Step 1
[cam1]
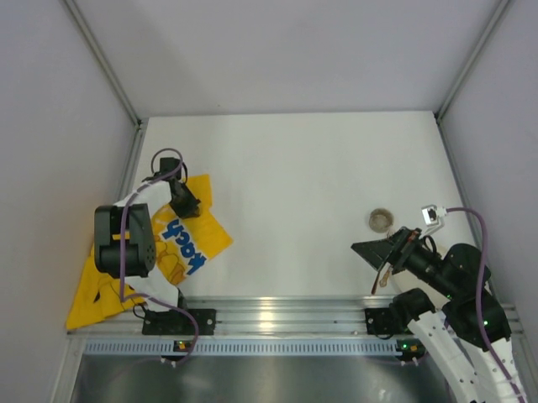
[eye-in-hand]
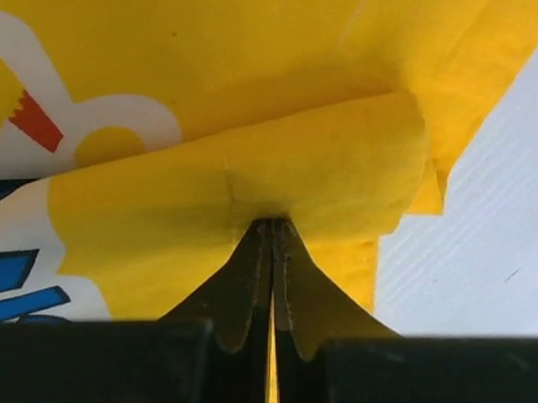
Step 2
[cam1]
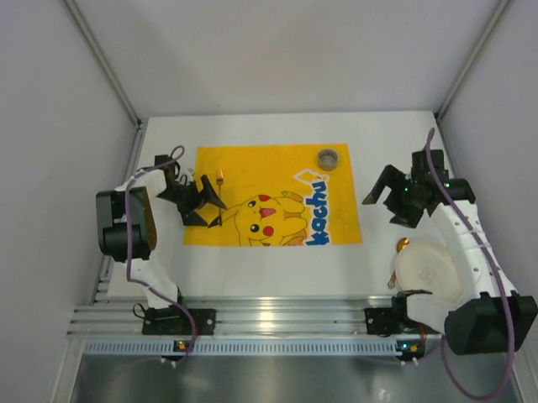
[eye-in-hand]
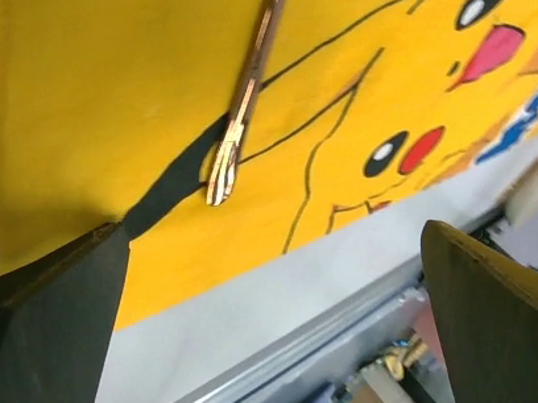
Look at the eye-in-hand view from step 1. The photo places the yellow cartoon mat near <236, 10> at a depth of 112 millimeters.
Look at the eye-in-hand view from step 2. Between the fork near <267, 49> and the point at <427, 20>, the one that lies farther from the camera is the point at <427, 20>.
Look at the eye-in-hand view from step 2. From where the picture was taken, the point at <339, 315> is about 495 millimeters away.
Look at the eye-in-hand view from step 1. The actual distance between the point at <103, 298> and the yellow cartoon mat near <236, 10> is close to 87 millimeters.
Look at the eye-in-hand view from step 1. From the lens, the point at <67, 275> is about 135 millimeters away.
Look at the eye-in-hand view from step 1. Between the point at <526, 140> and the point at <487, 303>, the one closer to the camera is the point at <526, 140>.
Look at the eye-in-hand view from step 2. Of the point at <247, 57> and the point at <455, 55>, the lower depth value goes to the point at <247, 57>.
